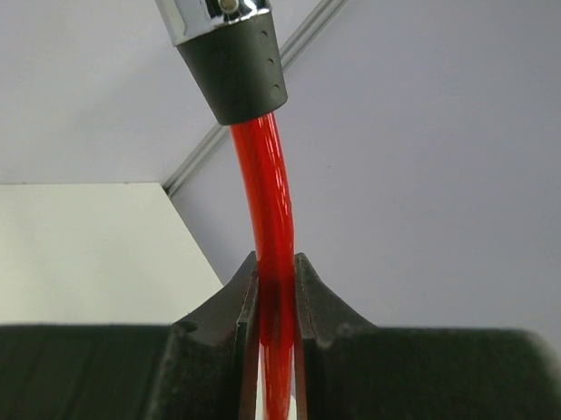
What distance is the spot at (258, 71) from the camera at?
7.8 cm
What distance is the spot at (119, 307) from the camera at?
63.7 cm
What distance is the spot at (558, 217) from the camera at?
57.5 cm
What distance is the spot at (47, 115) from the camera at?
56.2 cm
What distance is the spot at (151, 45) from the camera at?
56.4 cm
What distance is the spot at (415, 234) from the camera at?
69.0 cm
